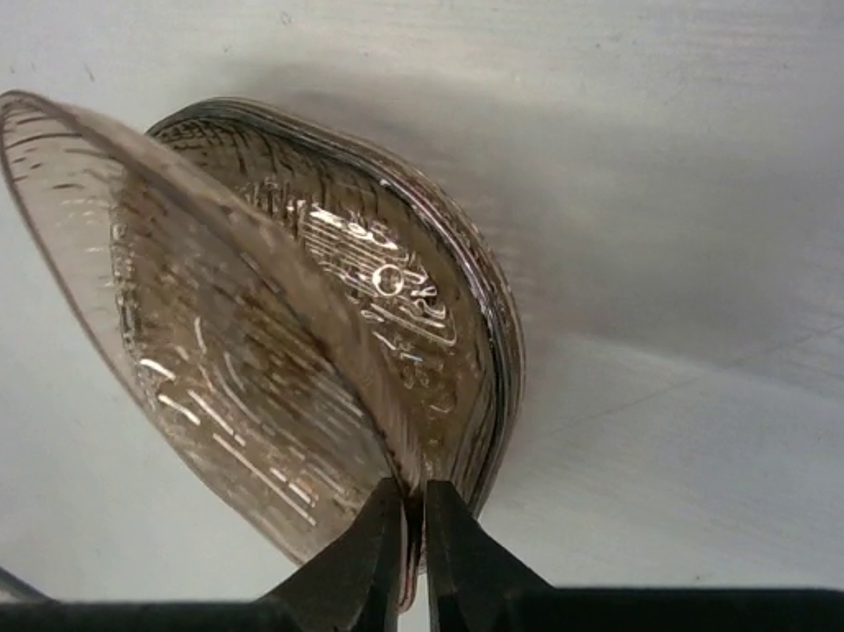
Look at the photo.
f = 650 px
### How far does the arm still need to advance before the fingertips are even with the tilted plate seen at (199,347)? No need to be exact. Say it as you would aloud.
Five centimetres.

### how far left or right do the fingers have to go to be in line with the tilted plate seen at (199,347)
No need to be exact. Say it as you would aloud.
Six centimetres left.

